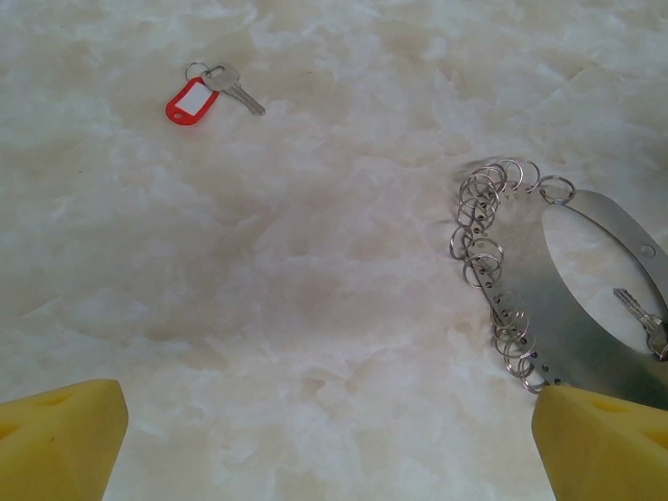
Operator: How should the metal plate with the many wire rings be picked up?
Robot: By its smooth, ring-free area, gently
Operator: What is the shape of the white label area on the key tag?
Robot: Rectangular
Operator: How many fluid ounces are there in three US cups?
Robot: There are 24 US fluid ounces in three US cups.
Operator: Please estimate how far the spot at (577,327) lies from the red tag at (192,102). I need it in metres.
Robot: About 0.29 m.
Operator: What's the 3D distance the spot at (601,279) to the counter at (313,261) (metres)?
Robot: Roughly 0.19 m in a straight line.
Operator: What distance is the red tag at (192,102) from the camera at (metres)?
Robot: Maybe 0.28 m.
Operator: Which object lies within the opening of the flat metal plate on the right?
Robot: A key
